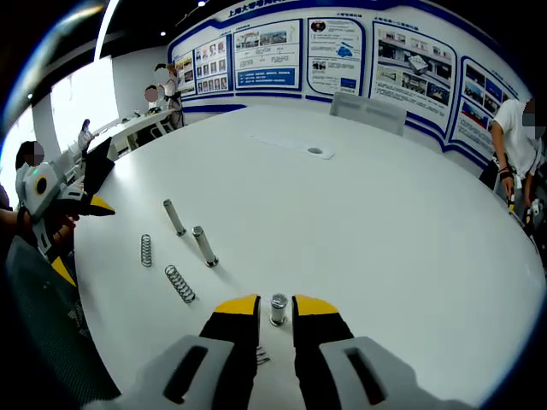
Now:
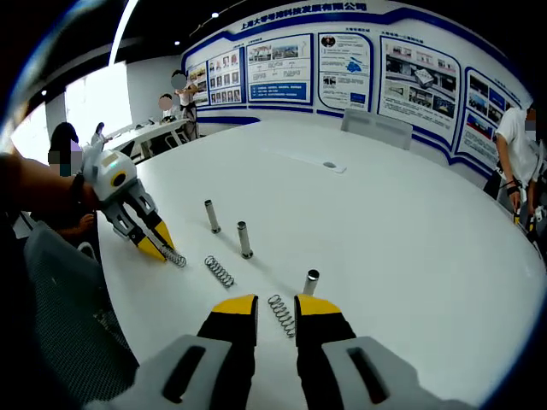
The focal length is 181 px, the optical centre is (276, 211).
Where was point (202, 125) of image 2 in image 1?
[188, 115]
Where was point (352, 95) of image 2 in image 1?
[342, 80]
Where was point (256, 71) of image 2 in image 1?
[244, 58]
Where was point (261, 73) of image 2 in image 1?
[249, 60]
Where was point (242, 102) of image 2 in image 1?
[229, 89]
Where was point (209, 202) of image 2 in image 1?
[168, 201]
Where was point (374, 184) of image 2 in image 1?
[366, 172]
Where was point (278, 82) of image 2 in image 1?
[265, 68]
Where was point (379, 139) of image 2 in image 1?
[371, 124]
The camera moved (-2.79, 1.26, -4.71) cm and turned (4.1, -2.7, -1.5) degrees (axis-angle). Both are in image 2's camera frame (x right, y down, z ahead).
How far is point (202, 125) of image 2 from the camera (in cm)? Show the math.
In image 1: (188, 115)
Lens distortion: too large to triangulate
Estimated depth ≈ 363.2 cm
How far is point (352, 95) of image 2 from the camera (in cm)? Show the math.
In image 1: (342, 80)
Lens distortion: too large to triangulate
Estimated depth ≈ 161.2 cm
